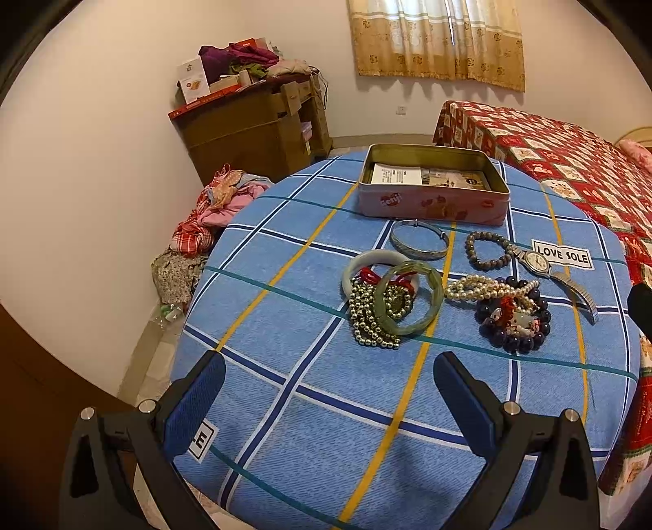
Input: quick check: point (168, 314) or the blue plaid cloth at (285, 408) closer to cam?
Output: Pretty sure it's the blue plaid cloth at (285, 408).
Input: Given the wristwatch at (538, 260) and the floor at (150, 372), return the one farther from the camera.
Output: The more distant is the floor.
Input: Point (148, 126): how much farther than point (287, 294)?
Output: Roughly 0.569 metres.
